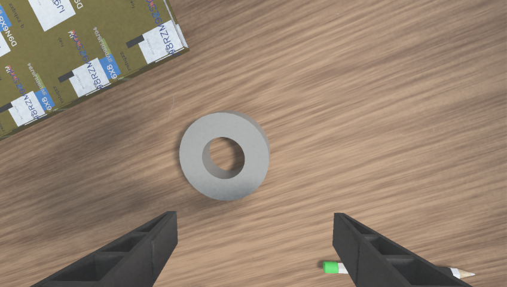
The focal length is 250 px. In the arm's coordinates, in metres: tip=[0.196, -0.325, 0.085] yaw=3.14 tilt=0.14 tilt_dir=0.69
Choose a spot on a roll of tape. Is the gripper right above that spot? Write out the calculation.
Roll of tape: pixel (217, 176)
Going straight down, the gripper lands at: (267, 166)
Gap right in the image ≈ -0.036 m
Gap up in the image ≈ -0.004 m
Image right, in the arm's axes = (cos(yaw), sin(yaw)) = (cos(3.14), sin(3.14)) = (-1.000, 0.002)
Image up, in the arm's axes = (-sin(yaw), cos(yaw)) = (-0.002, -1.000)
Move = gap right × image right + gap up × image up = -0.036 × (-1.000, 0.002) + (-0.004) × (-0.002, -1.000) = (0.036, 0.004) m
Goal = tip + move = (0.196, -0.325) + (0.036, 0.004) = (0.232, -0.321) m
Length of the move = √(0.036² + 0.004²) = 0.036 m
Lined up (within 0.02 m)? 0.036 ≥ 0.02, so no
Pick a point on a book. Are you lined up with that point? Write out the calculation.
Book: pixel (76, 52)
Going straight down, the gripper lands at: (267, 166)
Gap right in the image ≈ -0.142 m
Gap up in the image ≈ 0.086 m
Image right, in the arm's axes = (cos(yaw), sin(yaw)) = (cos(3.14), sin(3.14)) = (-1.000, 0.002)
Image up, in the arm's axes = (-sin(yaw), cos(yaw)) = (-0.002, -1.000)
Move = gap right × image right + gap up × image up = -0.142 × (-1.000, 0.002) + 0.086 × (-0.002, -1.000) = (0.142, -0.086) m
Goal = tip + move = (0.196, -0.325) + (0.142, -0.086) = (0.338, -0.411) m
Length of the move = √(0.142² + (-0.086)²) = 0.166 m
Lined up (within 0.02 m)? 0.166 ≥ 0.02, so no
